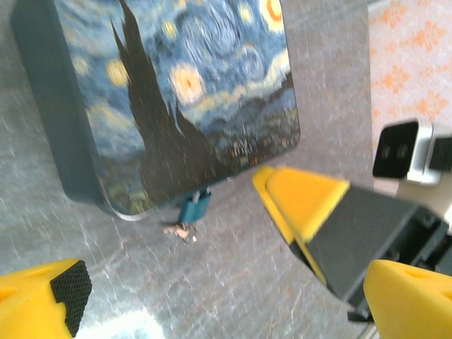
Which ways, and how much each, should the gripper shift so its fingertips land on the Starry Night tin @ x=164, y=97? (Unit: inches) -> 1.3 in left / 1.7 in up / 3.0 in forward
